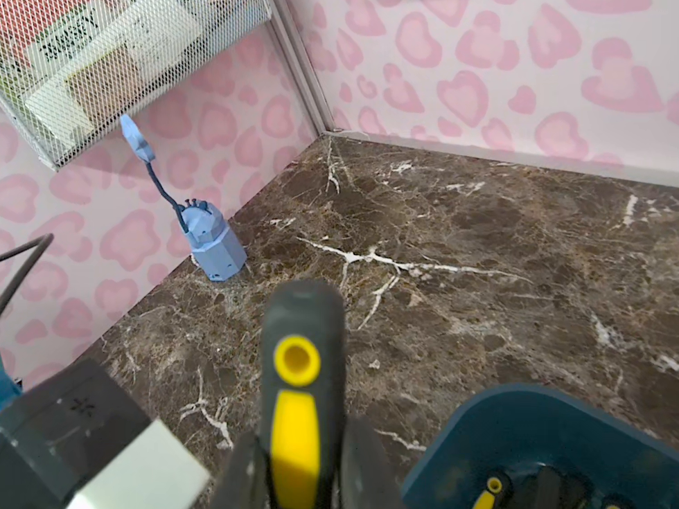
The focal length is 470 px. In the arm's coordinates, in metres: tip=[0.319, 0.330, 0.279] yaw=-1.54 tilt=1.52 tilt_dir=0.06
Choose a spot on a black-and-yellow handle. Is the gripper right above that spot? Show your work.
Black-and-yellow handle: pixel (304, 310)
Going straight down, the gripper lands at: (312, 464)
Error right in the picture ≈ 0.010 m
Error up in the picture ≈ 0.009 m
Picture right, in the arm's axes = (cos(yaw), sin(yaw)) = (cos(-1.54), sin(-1.54)) = (0.031, -1.000)
Picture up, in the arm's axes = (-sin(yaw), cos(yaw)) = (1.000, 0.031)
Move = error right · picture right + error up · picture up = 0.010 · (0.031, -1.000) + 0.009 · (1.000, 0.031) = (0.009, -0.010) m
Target = tip + move = (0.319, 0.330) + (0.009, -0.010) = (0.328, 0.320) m
Length of the move = √(0.009² + (-0.010)²) = 0.013 m
Lined up (within 0.02 m)? 0.013 < 0.02, so yes
